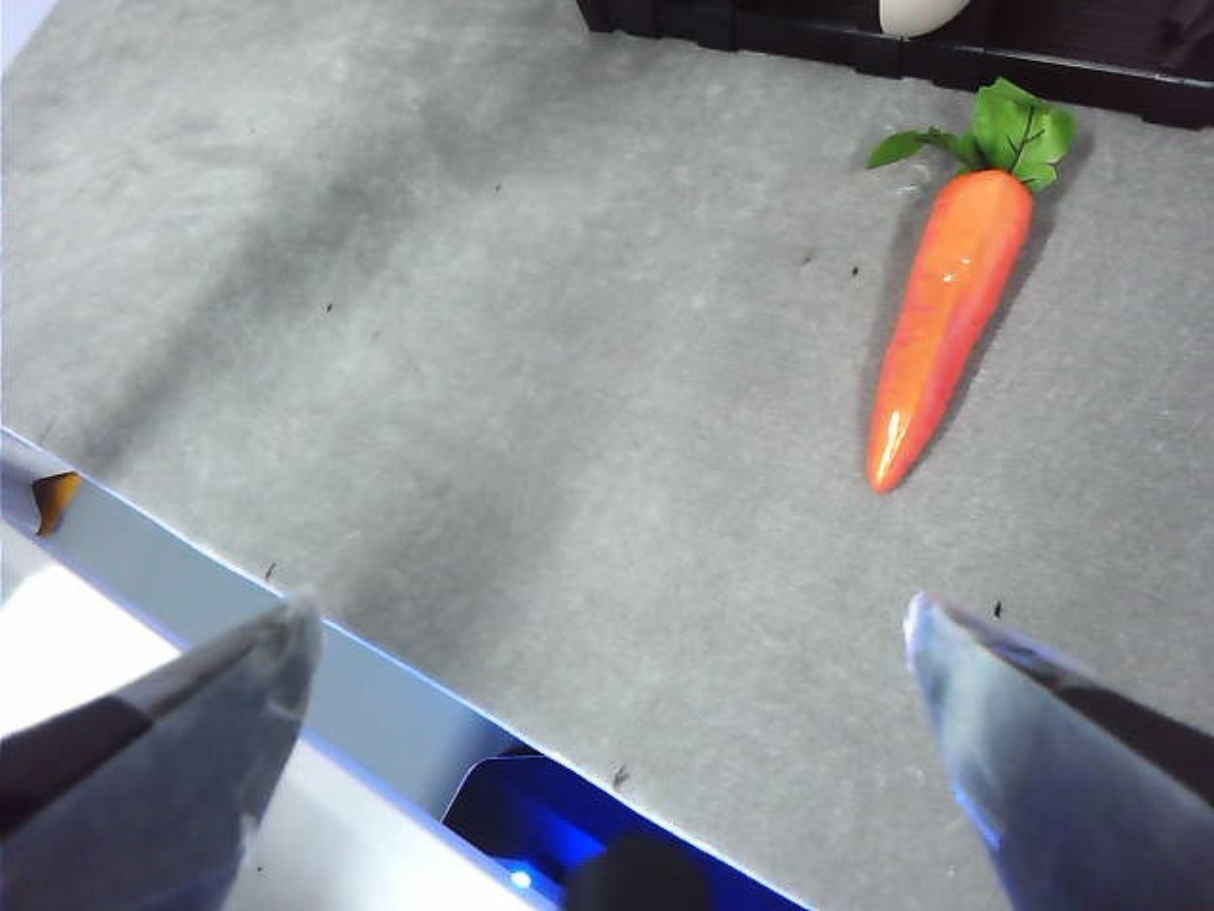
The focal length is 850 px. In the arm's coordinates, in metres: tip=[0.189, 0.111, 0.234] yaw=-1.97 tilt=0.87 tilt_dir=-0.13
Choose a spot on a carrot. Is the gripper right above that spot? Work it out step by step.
Carrot: pixel (945, 323)
Going straight down, the gripper lands at: (790, 773)
Gap right in the image ~ 0.079 m
Gap up in the image ~ 0.165 m
Image right, in the arm's axes = (cos(yaw), sin(yaw)) = (cos(-1.97), sin(-1.97)) = (-0.389, -0.921)
Image up, in the arm's axes = (-sin(yaw), cos(yaw)) = (0.921, -0.389)
Move = gap right * image right + gap up * image up = 0.079 * (-0.389, -0.921) + 0.165 * (0.921, -0.389) = (0.121, -0.137) m
Goal = tip + move = (0.189, 0.111) + (0.121, -0.137) = (0.310, -0.026) m
Length of the move = sqrt(0.121**2 + (-0.137)**2) = 0.183 m
Lined up (within 0.02 m)? 0.183 >= 0.02, so no
